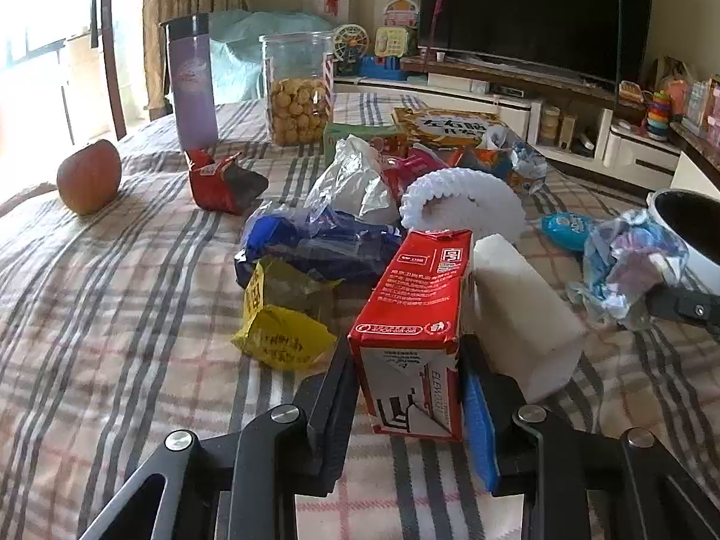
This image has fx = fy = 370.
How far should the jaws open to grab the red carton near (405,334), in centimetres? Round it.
3 cm

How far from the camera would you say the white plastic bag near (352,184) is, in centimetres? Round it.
26 cm

